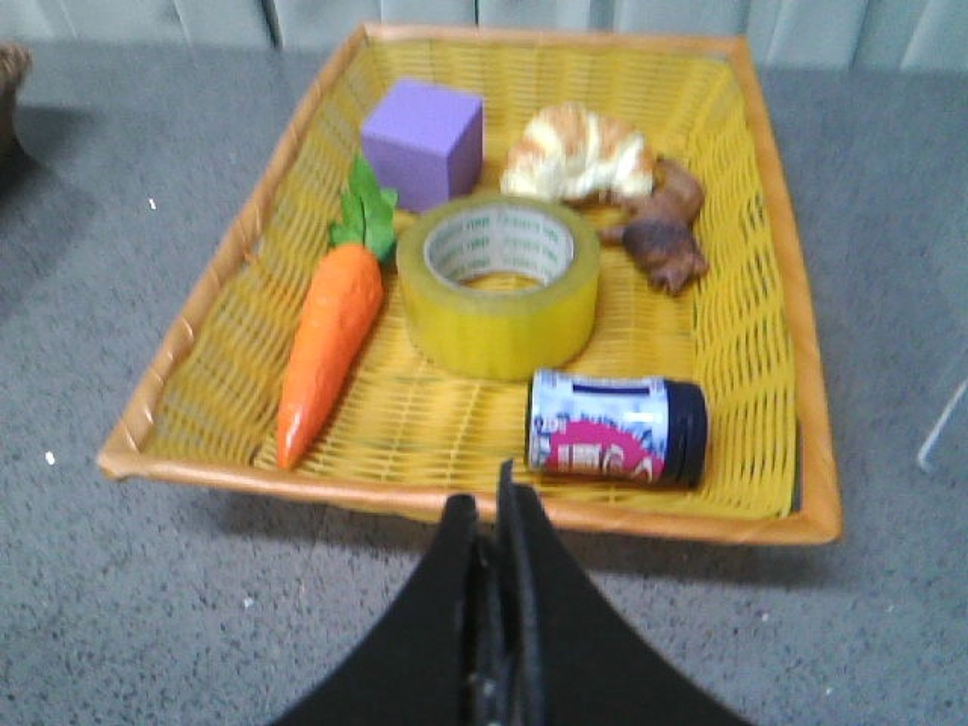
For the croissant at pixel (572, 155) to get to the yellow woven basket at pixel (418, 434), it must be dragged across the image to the left.
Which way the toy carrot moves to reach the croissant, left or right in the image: right.
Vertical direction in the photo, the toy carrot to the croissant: up.
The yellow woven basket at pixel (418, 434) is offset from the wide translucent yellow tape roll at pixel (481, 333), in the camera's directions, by 3 cm left, 5 cm down and 1 cm forward.
